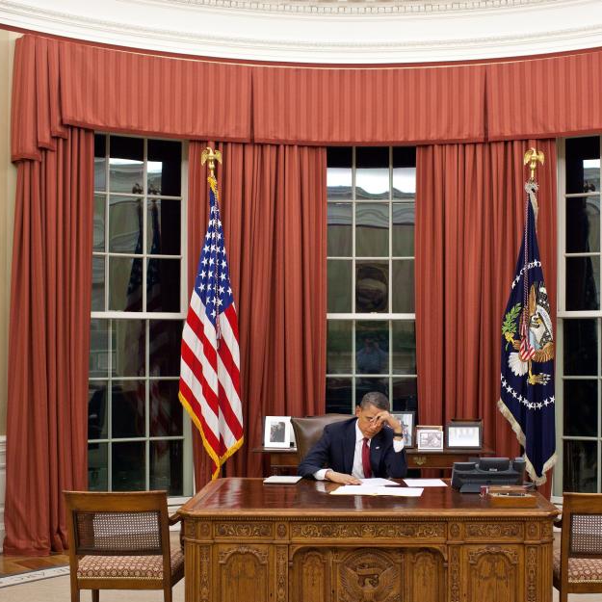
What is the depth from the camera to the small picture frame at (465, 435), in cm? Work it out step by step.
Opposite edges: (445, 434), (481, 434)
Physical size across the line of sight ~ 26.4 cm
Size in pixels = 481 - 445 = 36 px
Focal length ~ 910 px
Depth = focal length * physical size / size in pixels = 910 * 26.4 / 36 = 667.3 cm
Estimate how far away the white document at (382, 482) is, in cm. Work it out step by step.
Opposite edges: (361, 481), (400, 483)
Physical size across the line of sight ~ 21.3 cm
Size in pixels = sqrt((400 - 361)**2 + (483 - 481)**2) = 39 px
Depth = focal length * physical size / size in pixels = 910 * 21.3 / 39 = 497.0 cm
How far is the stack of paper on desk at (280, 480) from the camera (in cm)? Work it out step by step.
Opposite edges: (263, 479), (300, 479)
Physical size across the line of sight ~ 20.3 cm
Size in pixels = 300 - 263 = 37 px
Depth = focal length * physical size / size in pixels = 910 * 20.3 / 37 = 499.3 cm
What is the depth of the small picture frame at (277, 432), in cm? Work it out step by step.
Opposite edges: (278, 415), (278, 450)
Physical size across the line of sight ~ 25.5 cm
Size in pixels = 450 - 415 = 35 px
Depth = focal length * physical size / size in pixels = 910 * 25.5 / 35 = 663.0 cm
